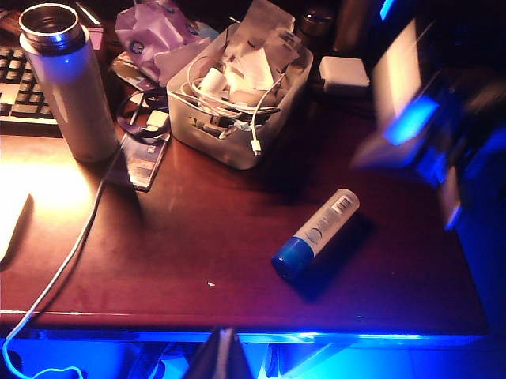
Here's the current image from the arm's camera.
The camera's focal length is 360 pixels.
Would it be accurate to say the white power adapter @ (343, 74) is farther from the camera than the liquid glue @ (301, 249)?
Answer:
yes
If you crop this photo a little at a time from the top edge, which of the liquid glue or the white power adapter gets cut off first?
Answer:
the white power adapter
